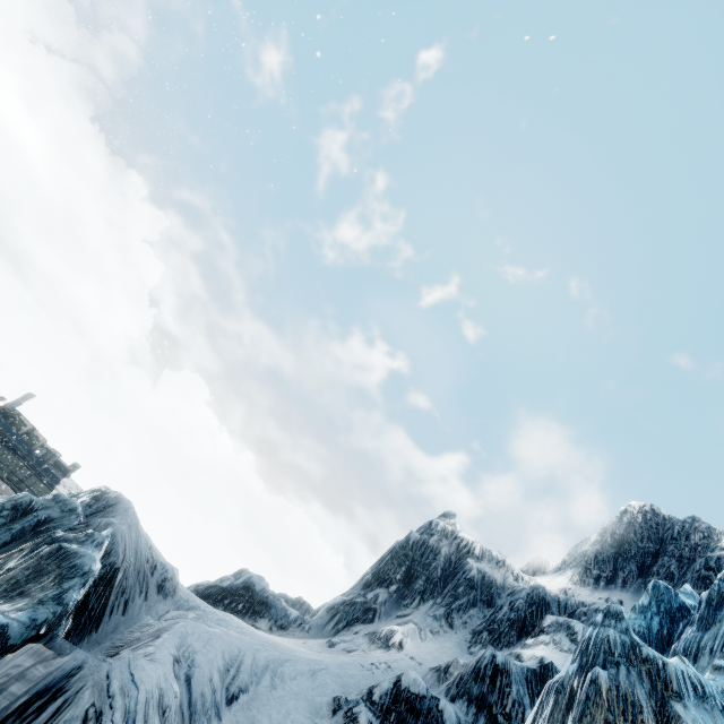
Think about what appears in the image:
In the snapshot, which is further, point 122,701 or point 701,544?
point 701,544

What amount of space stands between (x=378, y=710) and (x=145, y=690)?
7223 mm

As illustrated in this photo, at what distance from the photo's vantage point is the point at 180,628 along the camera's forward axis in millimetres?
8305

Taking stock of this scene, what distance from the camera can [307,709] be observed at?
30.5 feet

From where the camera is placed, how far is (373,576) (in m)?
22.2

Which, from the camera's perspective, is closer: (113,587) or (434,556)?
(113,587)

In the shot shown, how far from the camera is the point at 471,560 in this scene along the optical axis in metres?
23.3

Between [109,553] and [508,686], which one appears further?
[508,686]

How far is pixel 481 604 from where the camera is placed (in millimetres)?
19625

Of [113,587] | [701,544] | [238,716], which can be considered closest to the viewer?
[238,716]

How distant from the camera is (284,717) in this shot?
866cm

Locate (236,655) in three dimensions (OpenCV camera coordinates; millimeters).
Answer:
(-3229, 7584, 9352)

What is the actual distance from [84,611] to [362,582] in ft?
60.3

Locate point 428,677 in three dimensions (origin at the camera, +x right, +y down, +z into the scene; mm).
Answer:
(2361, 11239, 12914)

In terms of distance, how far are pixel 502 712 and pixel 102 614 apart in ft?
35.4

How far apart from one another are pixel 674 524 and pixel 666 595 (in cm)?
1882

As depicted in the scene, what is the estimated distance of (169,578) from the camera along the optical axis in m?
11.5

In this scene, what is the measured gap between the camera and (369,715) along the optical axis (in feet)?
30.5

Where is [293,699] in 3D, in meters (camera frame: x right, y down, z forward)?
(-1.79, 8.85, 9.48)

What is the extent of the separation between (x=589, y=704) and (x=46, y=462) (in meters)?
43.0

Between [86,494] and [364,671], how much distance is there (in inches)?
427

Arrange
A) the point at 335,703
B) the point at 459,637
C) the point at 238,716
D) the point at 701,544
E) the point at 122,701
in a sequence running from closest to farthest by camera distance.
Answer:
the point at 122,701, the point at 238,716, the point at 335,703, the point at 459,637, the point at 701,544

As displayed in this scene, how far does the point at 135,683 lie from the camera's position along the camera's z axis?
16.4 ft
